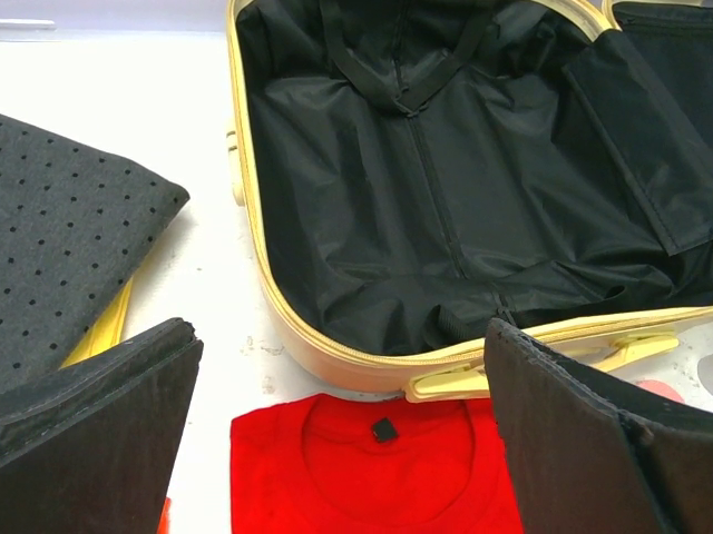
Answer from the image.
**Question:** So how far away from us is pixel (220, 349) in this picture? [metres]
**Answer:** Roughly 0.383 metres from the viewpoint.

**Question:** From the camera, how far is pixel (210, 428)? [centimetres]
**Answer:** Roughly 35.2 centimetres.

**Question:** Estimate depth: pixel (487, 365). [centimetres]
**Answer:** Around 14.5 centimetres.

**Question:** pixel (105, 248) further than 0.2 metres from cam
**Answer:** Yes

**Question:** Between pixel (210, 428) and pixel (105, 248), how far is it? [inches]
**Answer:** Approximately 6.0 inches.

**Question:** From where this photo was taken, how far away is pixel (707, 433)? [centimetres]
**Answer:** That's 6.2 centimetres.

